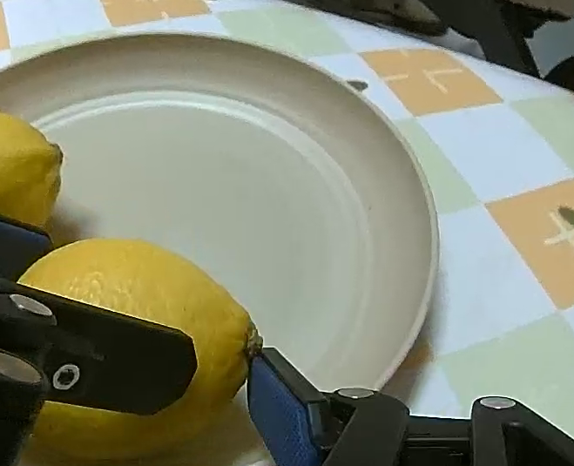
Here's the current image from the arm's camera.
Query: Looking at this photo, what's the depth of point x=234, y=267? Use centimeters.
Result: 21.8 centimeters
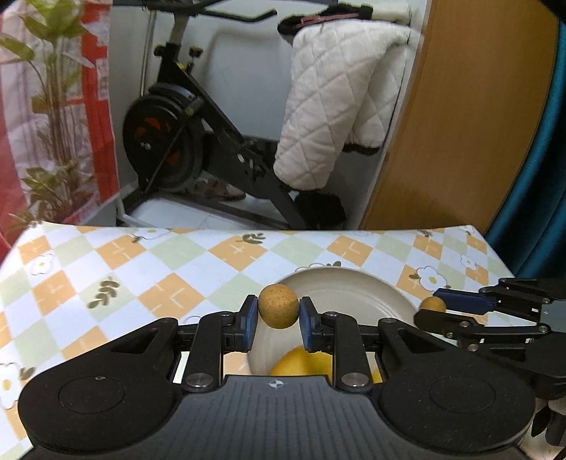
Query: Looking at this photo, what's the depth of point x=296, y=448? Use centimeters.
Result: 3.9 centimeters
